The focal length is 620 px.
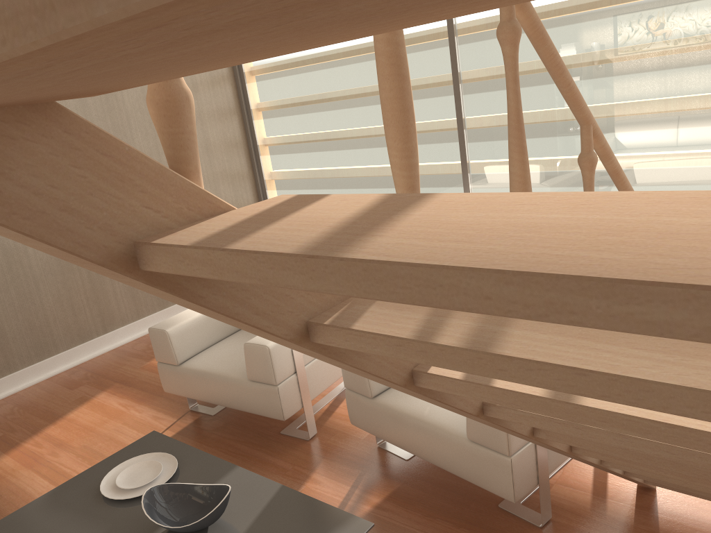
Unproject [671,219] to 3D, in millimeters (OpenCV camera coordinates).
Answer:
(207, -31, 403)

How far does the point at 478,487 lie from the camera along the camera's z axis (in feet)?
8.28

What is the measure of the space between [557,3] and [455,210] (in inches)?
141

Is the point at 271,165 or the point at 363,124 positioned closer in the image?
the point at 363,124

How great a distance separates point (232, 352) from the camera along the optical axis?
3.24 meters

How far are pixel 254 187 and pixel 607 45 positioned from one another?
330cm

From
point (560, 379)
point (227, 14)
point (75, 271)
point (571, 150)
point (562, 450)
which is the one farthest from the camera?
point (75, 271)

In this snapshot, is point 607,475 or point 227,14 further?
point 607,475

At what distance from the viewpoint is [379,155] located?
477 cm

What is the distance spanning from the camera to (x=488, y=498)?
2451 mm

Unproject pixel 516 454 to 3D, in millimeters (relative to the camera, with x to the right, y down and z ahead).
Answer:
(548, 637, 2089)

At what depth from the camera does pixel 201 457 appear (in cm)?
250

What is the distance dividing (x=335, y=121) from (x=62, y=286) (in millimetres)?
2400

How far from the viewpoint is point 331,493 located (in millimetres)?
2628

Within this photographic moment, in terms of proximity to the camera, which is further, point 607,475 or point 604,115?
point 604,115

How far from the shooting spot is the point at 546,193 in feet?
1.76

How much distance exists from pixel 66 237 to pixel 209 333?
292 centimetres

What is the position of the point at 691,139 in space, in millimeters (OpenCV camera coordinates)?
(1842, -698, 3371)

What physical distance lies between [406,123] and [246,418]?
2703 millimetres

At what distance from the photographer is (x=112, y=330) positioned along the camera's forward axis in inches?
187

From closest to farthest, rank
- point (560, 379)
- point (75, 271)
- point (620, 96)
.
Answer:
point (560, 379) < point (620, 96) < point (75, 271)

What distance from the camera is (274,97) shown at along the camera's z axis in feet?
17.3

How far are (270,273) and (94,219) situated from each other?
0.67 ft
